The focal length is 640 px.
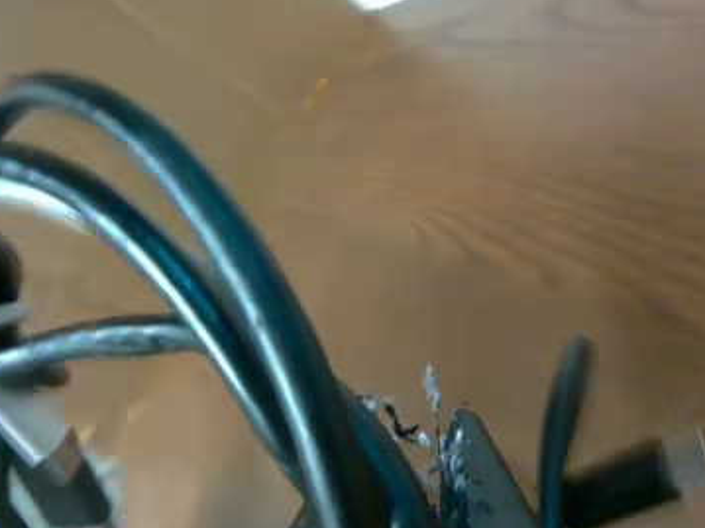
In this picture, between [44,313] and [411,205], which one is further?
[44,313]

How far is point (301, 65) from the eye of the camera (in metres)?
1.00

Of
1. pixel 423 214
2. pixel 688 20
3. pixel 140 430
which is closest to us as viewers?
pixel 688 20

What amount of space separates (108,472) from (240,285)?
3.276 ft

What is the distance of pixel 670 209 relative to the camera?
0.35 metres

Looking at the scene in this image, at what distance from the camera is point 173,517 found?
0.70 m

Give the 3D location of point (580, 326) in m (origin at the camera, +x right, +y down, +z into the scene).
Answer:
(0.134, 0.037, 0.366)

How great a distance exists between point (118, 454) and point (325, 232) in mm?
497

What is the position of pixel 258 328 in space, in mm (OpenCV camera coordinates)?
(-10, 7, 69)

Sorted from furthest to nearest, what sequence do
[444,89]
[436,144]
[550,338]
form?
[444,89], [436,144], [550,338]

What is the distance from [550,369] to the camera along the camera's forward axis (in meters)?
0.37

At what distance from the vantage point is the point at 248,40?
0.97m

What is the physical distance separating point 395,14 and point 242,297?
2.998 feet

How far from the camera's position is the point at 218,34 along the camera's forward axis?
949 millimetres

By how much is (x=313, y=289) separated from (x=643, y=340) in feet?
1.36

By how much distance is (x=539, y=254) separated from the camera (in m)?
0.42

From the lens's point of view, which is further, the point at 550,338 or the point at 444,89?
the point at 444,89

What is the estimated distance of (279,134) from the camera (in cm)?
101.7

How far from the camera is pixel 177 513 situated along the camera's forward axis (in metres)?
0.70

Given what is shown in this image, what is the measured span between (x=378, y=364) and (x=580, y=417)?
0.692ft

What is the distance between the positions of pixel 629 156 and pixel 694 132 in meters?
0.04

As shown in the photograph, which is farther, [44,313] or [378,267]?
[44,313]

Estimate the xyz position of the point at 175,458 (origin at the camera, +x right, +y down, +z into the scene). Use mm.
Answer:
(-206, 228, 776)
